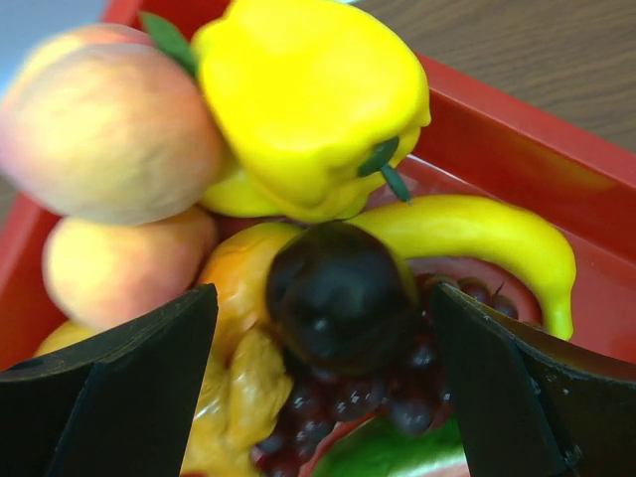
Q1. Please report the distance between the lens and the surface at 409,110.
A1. I'd say 4.8 in.

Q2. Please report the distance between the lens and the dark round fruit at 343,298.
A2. I'd say 5.5 in.

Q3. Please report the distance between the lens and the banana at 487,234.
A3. I'd say 7.8 in.

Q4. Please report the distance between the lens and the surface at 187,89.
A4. I'd say 5.2 in.

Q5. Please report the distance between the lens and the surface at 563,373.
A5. I'd say 2.6 in.

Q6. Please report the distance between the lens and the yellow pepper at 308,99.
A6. I'd say 4.8 in.

